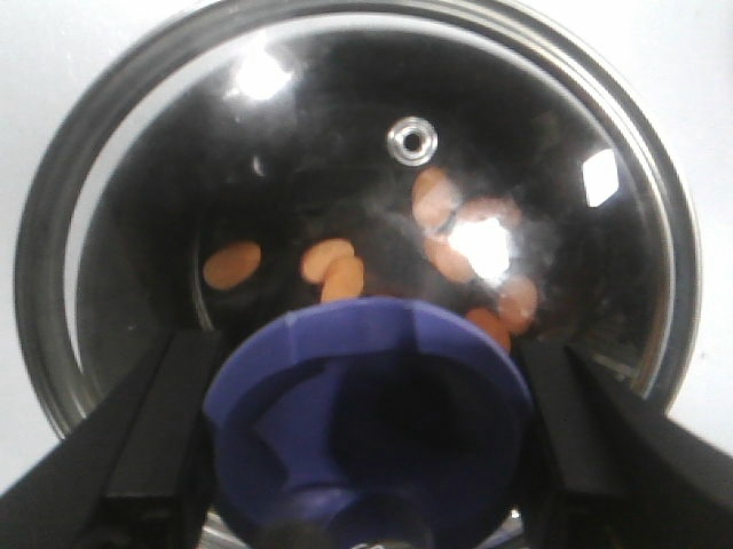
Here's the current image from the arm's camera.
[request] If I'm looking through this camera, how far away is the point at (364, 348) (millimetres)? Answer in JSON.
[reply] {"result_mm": 117}
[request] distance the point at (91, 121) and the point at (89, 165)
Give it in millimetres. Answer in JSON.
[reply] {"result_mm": 14}
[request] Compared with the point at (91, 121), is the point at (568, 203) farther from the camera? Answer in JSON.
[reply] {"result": true}
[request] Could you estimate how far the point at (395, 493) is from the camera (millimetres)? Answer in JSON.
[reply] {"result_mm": 117}
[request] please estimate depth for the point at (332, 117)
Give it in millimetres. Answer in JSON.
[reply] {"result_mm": 224}
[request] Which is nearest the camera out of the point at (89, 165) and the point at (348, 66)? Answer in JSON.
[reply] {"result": "point at (89, 165)"}
